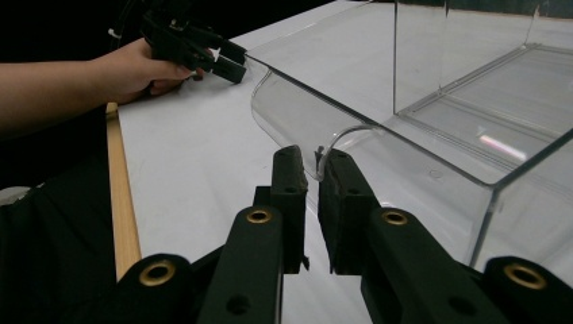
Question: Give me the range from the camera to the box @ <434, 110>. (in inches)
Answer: about 10.1 in

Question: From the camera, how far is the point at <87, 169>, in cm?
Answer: about 38.8 cm

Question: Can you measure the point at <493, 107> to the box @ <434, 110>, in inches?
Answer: about 1.7 in

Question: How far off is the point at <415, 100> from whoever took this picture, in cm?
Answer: about 26.0 cm

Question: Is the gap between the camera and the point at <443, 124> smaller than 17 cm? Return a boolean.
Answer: false

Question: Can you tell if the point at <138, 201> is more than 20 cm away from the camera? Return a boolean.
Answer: true

